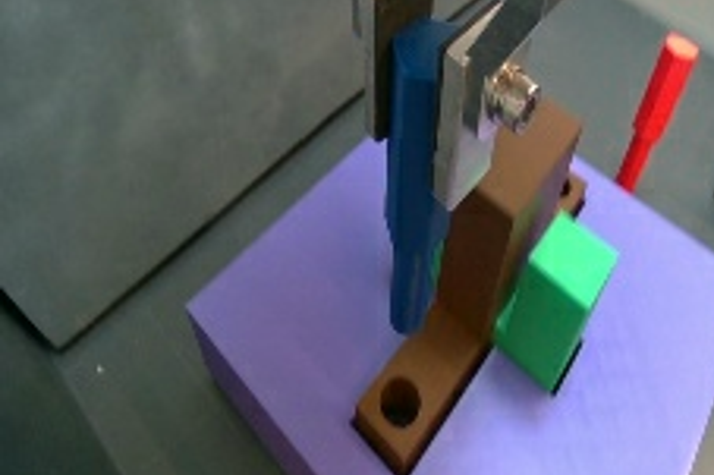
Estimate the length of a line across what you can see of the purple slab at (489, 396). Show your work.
True size ≈ 25.3 cm
Endpoints: (196, 297), (690, 465)
Size in pixels = √((690 - 196)² + (465 - 297)²) = 522 px
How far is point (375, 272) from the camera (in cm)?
27.7
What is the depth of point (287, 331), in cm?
25.5
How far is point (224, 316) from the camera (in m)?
0.257
